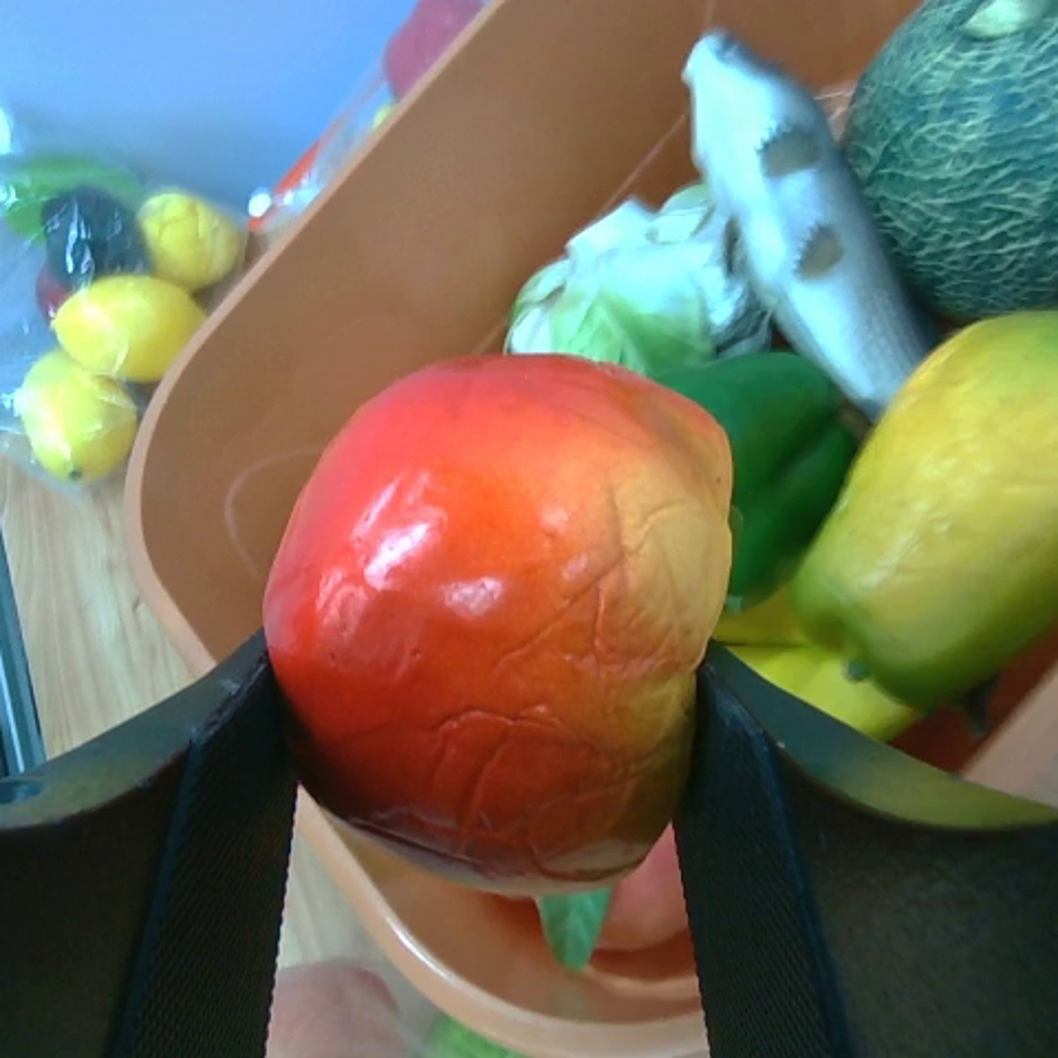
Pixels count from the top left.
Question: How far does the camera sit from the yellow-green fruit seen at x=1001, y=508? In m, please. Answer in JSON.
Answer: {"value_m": 0.18}

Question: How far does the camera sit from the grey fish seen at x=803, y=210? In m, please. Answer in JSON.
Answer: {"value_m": 0.26}

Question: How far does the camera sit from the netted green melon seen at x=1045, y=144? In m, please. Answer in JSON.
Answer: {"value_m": 0.24}

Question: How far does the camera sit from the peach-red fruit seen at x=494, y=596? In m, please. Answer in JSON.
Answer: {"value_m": 0.10}

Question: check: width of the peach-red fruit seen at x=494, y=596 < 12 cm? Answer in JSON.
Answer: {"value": true}

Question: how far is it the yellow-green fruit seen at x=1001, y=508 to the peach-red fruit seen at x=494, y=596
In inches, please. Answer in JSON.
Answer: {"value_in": 5}

